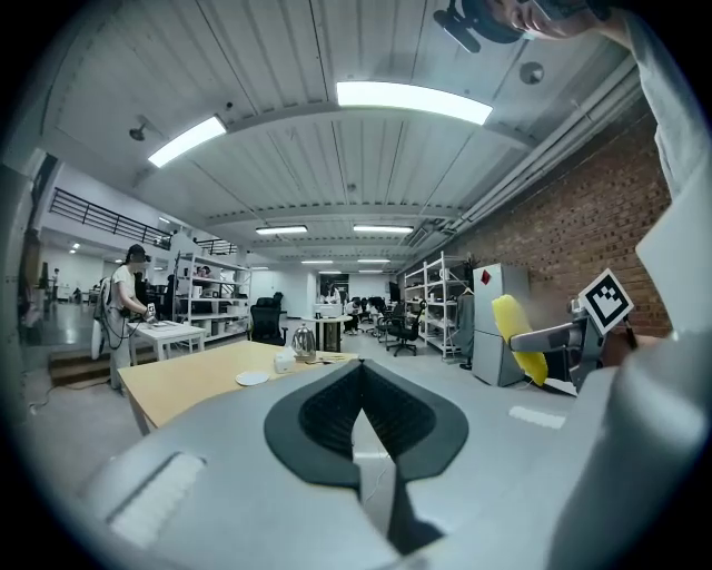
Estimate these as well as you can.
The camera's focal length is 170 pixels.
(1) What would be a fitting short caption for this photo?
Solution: Fisheye view of a busy workshop
(2) Does the surface at [300, 129] or the surface at [439, 188] sit farther from the camera? Answer in a sentence.
Solution: Depth comparison of the surface at [300, 129] and the surface at [439, 188]: the farther is the surface at [439, 188].
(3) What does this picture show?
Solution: A fisheye view of a large indoor workspace with a wooden-topped table, shelves, office chairs and a gripper holding a yellow object beside a black-and-white square marker.
(4) Which one is more distant from the lens: the surface at [320, 159] or the surface at [464, 332]? Answer in a sentence.
Solution: Of the surface at [320, 159] and the surface at [464, 332], the one with the larger depth is the surface at [464, 332].
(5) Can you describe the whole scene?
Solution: A wide fisheye camera looks across a bright open workspace with a white ribbed ceiling, long lights and a brick wall on the right. A light wooden table with a white plate and a shiny metal item stands near the middle, with shelves and office chairs behind it. On the left a person in a cap stands at a white table, while on the right a gripper holds a yellow object and part of another person is visible at the top corner.
(6) Does the surface at [285, 208] appear deeper in the image than the surface at [467, 369]? Return a boolean.
Solution: true
(7) Can you tell how far the plate located at [251, 379] is from the camera? Tell me briefly.
Solution: The depth of the plate located at [251, 379] is 0.60 m.
